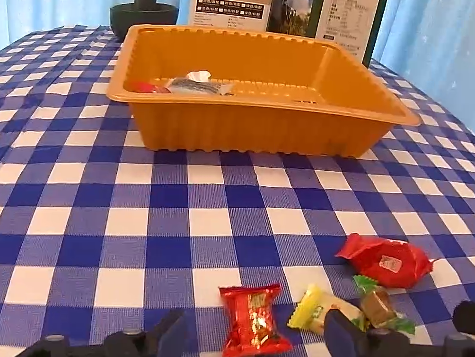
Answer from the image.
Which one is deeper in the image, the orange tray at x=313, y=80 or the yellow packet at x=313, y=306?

It would be the orange tray.

